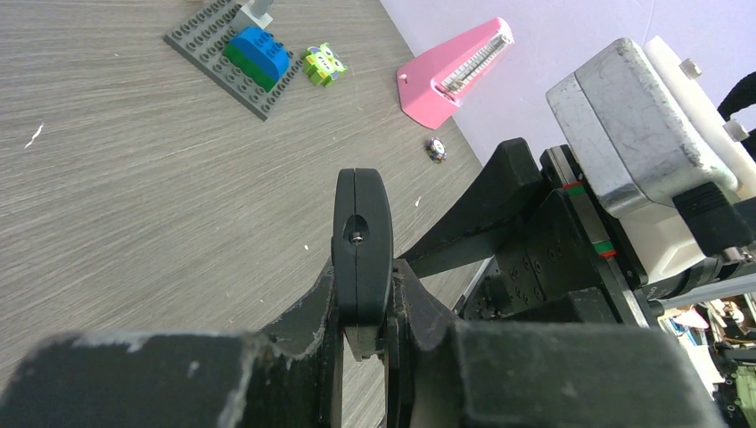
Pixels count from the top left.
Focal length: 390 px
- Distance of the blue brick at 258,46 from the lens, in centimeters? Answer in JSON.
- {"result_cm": 41.8}
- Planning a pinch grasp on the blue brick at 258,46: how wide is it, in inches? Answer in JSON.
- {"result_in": 1.4}
